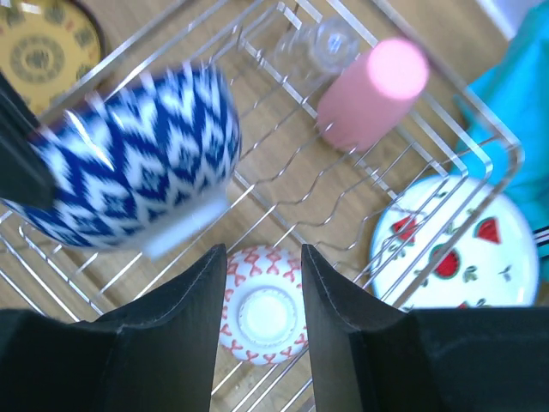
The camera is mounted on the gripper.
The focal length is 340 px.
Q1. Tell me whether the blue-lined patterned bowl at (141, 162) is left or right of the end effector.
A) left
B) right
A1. A)

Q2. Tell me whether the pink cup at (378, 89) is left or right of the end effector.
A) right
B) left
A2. A)

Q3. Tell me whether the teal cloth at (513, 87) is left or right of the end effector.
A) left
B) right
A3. B)

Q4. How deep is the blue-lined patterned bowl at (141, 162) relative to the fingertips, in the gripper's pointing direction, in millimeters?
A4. 9 millimeters

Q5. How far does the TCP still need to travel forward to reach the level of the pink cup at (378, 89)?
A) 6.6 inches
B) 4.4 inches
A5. A)

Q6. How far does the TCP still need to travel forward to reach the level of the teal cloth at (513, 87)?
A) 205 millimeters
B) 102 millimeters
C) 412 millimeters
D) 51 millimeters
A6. A)

